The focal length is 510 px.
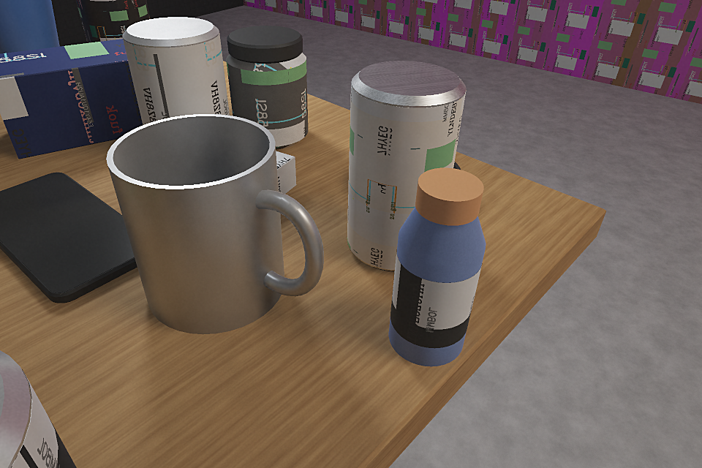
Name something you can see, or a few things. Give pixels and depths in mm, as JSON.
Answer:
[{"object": "can", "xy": [176, 67], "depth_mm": 390}]

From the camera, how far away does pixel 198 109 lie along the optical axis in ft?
1.360

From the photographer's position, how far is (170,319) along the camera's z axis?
0.957 ft

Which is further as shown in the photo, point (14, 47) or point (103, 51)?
point (14, 47)

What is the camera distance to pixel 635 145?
87.56 inches

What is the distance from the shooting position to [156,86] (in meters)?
0.398

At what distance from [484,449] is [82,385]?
96.9 centimetres

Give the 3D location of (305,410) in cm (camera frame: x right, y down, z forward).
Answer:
(-2.3, 8.8, 25.4)

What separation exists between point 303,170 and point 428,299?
0.232 m

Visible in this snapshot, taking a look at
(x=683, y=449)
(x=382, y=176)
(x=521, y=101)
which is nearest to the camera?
(x=382, y=176)

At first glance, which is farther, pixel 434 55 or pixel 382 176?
pixel 434 55

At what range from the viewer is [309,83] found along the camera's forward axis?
2.734 metres

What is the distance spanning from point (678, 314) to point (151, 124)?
4.979 ft

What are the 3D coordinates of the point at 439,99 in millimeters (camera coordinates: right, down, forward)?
(47, -72, 272)

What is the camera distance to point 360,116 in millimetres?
287

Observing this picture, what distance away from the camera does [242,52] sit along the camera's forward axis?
42.6 cm

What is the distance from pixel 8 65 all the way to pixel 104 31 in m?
0.155

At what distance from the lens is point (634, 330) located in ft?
4.389
